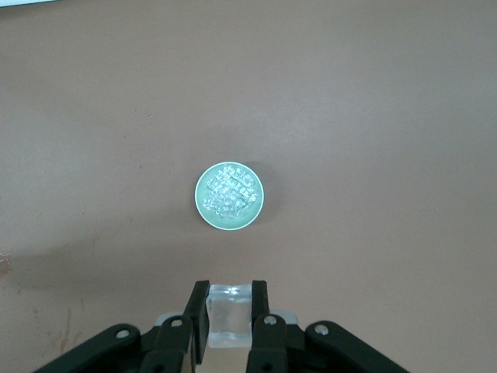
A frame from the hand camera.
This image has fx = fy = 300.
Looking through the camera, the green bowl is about 602 mm away.
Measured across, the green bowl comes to 135 mm.
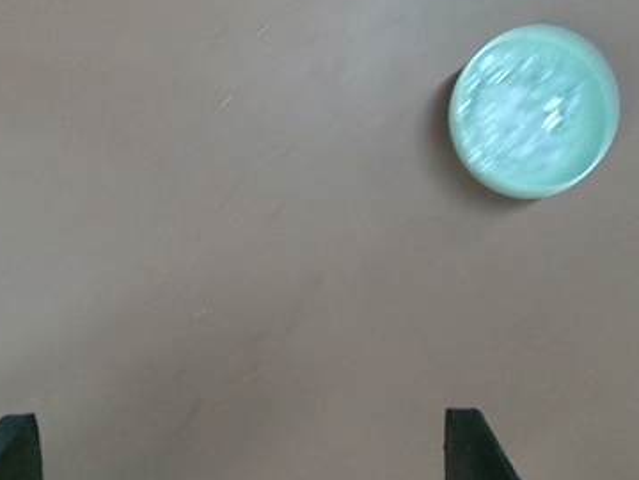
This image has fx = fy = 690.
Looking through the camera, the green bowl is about 580 mm away.
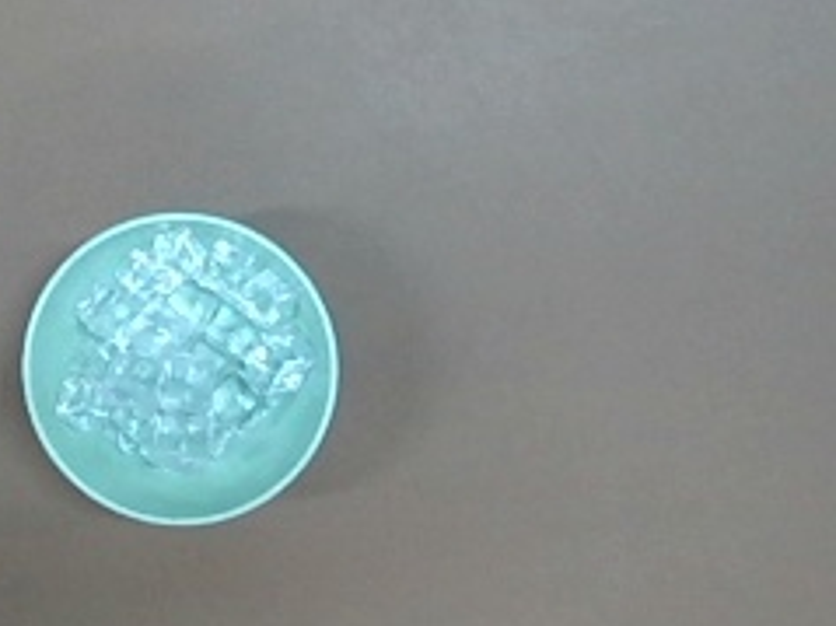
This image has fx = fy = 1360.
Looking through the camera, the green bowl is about 591 mm away.
